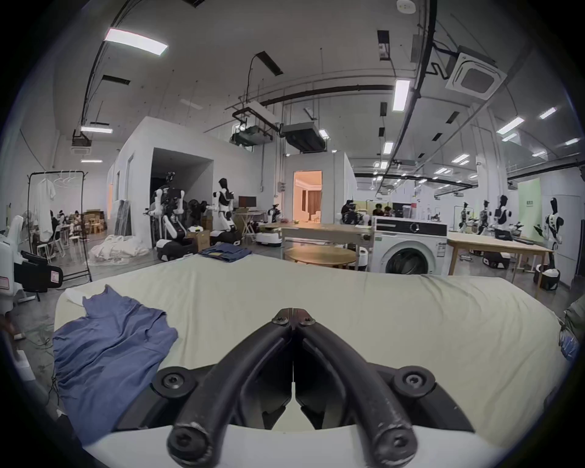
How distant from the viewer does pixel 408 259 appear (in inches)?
43.45

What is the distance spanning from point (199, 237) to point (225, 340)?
293.2cm

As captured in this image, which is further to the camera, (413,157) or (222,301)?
(413,157)

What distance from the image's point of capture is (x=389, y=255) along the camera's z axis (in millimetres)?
1142

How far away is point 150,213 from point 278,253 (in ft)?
8.444

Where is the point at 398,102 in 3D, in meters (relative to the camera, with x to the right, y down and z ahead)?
(2.378, -2.938, 2.647)

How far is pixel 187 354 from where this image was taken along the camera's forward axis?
261 mm

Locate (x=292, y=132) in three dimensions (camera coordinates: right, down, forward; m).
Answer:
(-0.009, -3.179, 4.806)

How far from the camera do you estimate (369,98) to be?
184.67 inches

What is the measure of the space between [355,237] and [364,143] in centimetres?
831.2

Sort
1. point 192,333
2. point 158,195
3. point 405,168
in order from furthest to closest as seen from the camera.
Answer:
point 405,168
point 158,195
point 192,333

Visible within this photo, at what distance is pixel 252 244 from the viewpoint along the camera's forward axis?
4.231 metres

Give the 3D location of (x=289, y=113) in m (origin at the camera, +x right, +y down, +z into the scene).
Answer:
(-0.118, -4.701, 5.707)

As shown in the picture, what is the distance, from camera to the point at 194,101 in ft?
13.869

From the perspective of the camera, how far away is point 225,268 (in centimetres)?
80.3

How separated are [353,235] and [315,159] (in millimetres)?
5590

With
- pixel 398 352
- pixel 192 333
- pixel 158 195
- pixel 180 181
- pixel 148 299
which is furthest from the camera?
pixel 180 181

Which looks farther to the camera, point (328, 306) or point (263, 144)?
point (263, 144)

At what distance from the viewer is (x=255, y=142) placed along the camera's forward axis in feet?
18.687

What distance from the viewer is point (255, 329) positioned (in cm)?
39.0

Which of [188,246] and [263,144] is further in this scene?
[263,144]

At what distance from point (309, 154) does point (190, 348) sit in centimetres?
686.0

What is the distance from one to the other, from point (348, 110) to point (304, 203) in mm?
4425
